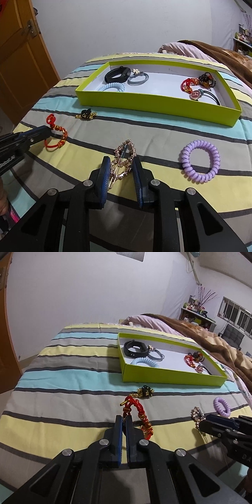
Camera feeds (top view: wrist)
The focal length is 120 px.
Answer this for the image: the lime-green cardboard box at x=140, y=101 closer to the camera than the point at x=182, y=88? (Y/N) Y
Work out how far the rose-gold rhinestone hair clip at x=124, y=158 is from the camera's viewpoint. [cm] 13 centimeters
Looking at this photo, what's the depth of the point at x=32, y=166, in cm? 14 centimeters
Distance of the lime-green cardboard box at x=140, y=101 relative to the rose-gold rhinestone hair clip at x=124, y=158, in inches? 3 inches
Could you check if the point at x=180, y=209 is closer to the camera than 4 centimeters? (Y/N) N
